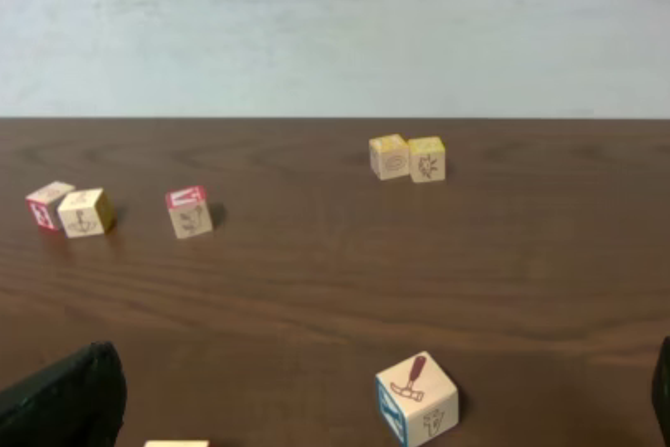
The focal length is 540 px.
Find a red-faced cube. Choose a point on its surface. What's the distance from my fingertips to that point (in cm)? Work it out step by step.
Where the fingertips would meet: at (376, 387), depth: about 9.5 cm
Red-faced cube: at (45, 199), depth: about 44.1 cm
Forward = object depth - fingertip depth = 44.1 - 9.5 = 34.6 cm
Right of the fingertips: about -27.5 cm
Down from the fingertips: about -2.7 cm
Straight-line distance = sqrt(forward^2 + right^2 + down^2) = sqrt(34.6^2 + (-27.5)^2 + (-2.7)^2) = 44.3 cm
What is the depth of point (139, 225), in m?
0.46
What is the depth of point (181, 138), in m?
0.60
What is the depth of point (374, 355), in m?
0.32
